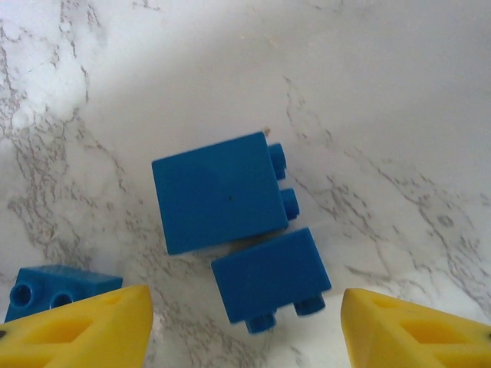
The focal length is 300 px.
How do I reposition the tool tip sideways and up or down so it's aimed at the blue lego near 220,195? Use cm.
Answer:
left 0.8, up 3.0
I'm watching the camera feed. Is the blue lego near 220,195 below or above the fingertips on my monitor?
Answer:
above
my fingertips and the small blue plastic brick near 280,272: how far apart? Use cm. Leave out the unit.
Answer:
1.5
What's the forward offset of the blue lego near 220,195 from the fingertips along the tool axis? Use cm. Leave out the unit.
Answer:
1.5
